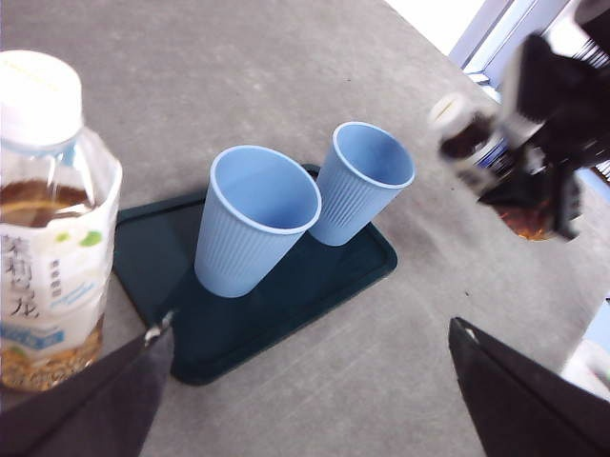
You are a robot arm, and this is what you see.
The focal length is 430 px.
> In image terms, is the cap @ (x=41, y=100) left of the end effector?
yes
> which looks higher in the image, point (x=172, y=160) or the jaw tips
Point (x=172, y=160).
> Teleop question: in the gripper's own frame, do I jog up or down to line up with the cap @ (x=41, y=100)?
Up.
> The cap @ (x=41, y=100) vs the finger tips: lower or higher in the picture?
Higher.
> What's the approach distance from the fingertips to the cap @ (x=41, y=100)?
4.3 cm forward.
